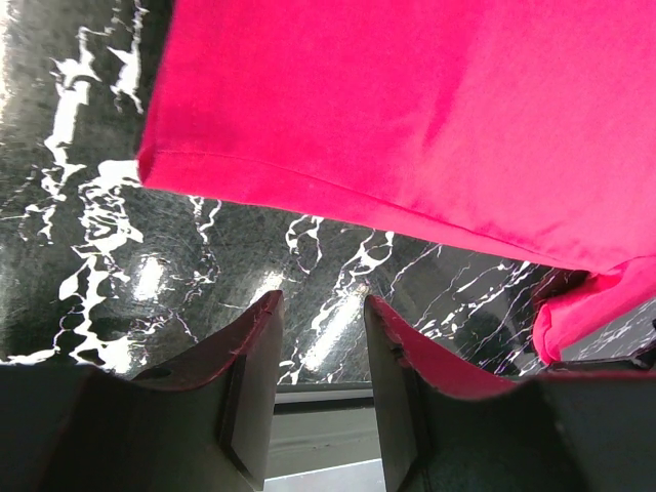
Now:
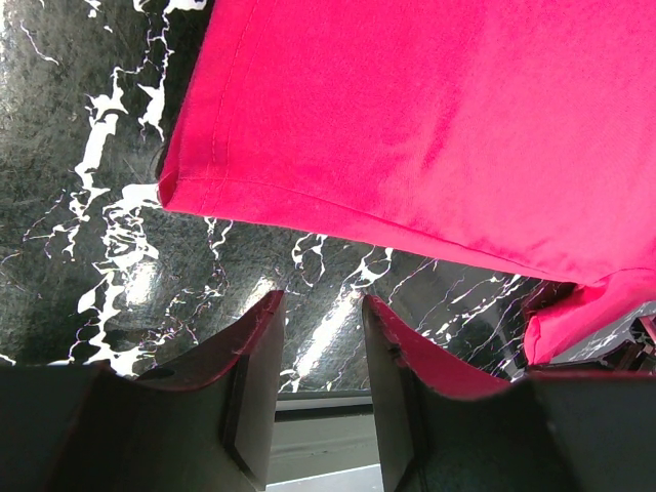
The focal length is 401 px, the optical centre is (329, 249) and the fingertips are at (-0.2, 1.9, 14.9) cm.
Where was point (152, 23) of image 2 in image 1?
out of view
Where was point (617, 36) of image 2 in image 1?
out of view
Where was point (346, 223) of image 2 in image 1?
[344, 205]
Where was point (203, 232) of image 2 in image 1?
[189, 213]
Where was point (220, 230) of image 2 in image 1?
[208, 211]
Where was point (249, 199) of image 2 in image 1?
[237, 176]
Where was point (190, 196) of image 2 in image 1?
[171, 172]
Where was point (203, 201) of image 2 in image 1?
[186, 177]
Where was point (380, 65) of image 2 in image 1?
[375, 27]
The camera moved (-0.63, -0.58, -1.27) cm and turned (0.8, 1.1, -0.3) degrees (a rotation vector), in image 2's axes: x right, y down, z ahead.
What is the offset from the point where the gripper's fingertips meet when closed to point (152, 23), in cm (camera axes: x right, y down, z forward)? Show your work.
In image 1: out of view, so can't triangulate
Depth by eye ~ 13.2 cm
Right of the camera ~ -5.9 cm
Down from the camera ~ -7.6 cm
Offset = (right, down, depth) - fingertips = (-5.9, -7.6, 13.2) - (-0.2, 1.9, 14.9) = (-5.7, -9.5, -1.7) cm
Is that point where the fingertips would close? no
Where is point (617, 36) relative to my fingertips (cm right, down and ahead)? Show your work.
In image 1: out of view, so can't triangulate
Depth by eye ~ 20.1 cm
Right of the camera ~ 14.6 cm
Down from the camera ~ -10.8 cm
Offset = (right, down, depth) - fingertips = (14.6, -10.8, 20.1) - (-0.2, 1.9, 14.9) = (14.8, -12.7, 5.2) cm
Is that point where the fingertips would close? no
